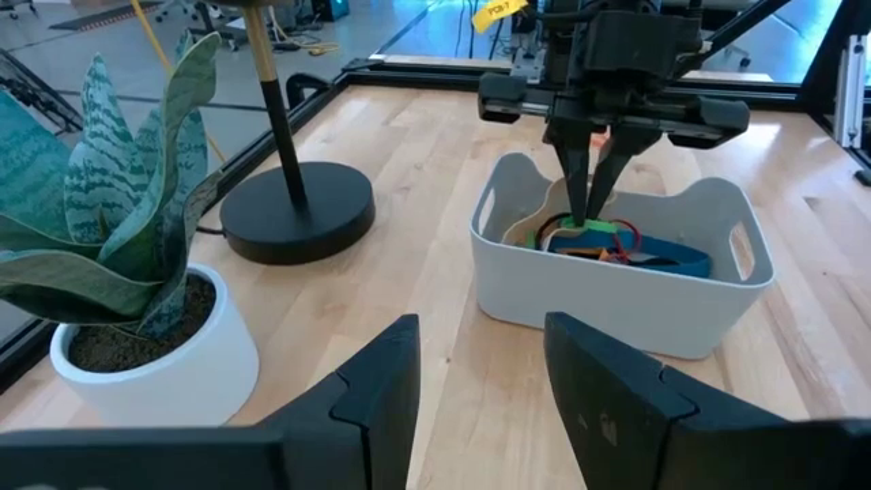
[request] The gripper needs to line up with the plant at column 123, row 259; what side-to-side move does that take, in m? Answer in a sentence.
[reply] My estimate is 0.158 m to the left.
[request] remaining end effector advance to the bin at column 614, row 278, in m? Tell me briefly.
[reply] Estimated 0.165 m.
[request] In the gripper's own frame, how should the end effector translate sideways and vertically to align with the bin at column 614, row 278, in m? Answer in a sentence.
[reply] The gripper should go 0.103 m to the right and 0.060 m down.
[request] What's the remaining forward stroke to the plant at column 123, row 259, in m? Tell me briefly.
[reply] Estimated 0.093 m.
